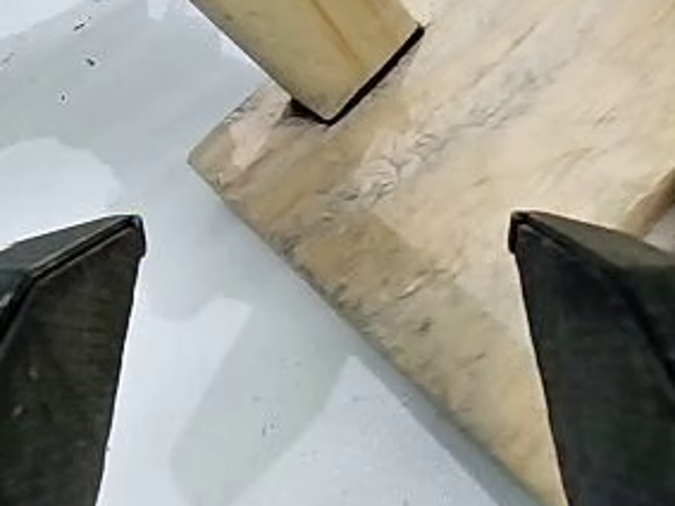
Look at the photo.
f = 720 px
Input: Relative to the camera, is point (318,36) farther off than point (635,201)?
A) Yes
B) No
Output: A
